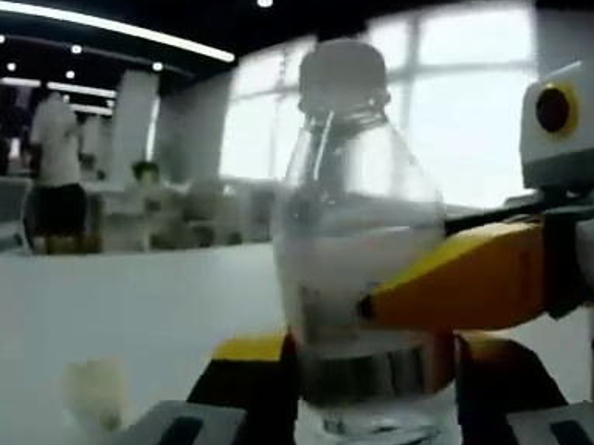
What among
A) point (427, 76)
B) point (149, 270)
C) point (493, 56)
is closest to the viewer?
point (149, 270)

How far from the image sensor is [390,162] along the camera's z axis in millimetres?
86

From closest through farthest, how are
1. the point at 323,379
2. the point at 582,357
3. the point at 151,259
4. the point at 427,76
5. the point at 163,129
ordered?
the point at 323,379, the point at 582,357, the point at 151,259, the point at 427,76, the point at 163,129

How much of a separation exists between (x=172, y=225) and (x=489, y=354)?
121.32 inches

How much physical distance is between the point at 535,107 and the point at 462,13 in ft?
9.329

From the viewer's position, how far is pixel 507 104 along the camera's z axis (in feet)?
6.264

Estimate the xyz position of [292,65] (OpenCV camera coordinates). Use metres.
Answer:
(-0.120, -1.836, 3.607)

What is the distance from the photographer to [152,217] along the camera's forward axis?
9.778 feet

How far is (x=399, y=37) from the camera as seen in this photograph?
2.544m

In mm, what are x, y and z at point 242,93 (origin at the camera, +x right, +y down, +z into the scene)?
(-819, -1756, 4332)

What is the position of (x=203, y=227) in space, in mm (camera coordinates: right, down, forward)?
(-797, 49, 2733)

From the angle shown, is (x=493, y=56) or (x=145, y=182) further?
(x=145, y=182)

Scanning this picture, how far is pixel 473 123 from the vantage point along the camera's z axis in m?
2.116

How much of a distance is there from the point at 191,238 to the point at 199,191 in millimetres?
546

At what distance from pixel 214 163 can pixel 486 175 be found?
3.830m

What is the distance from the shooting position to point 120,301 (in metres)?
0.628

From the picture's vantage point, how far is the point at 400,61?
2.554 meters

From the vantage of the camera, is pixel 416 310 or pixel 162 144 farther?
pixel 162 144

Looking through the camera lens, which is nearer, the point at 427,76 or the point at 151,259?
the point at 151,259

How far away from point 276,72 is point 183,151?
8.644 feet

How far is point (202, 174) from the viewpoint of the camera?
513.7 centimetres

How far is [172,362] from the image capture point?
45.5 cm

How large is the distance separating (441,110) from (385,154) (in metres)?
2.622
